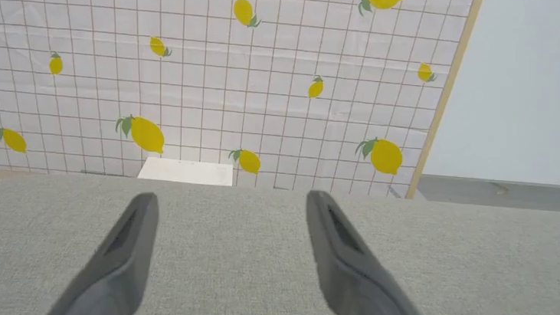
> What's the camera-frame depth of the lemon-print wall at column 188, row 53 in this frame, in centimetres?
83.5 cm.
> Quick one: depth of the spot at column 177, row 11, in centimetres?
Somewhere near 79.5 cm.
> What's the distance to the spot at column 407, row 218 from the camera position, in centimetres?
I'd say 42.1 cm.
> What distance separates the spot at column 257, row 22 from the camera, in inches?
The depth is 32.6 in.
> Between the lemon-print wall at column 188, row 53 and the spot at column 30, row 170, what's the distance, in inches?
Somewhere around 20.9 in.
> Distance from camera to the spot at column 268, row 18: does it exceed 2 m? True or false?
False
